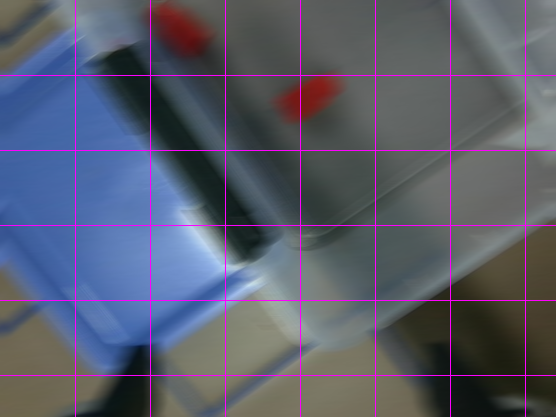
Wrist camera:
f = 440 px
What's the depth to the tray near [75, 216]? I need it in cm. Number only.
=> 49.9
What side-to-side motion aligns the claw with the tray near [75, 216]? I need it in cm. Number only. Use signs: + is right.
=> -21.9
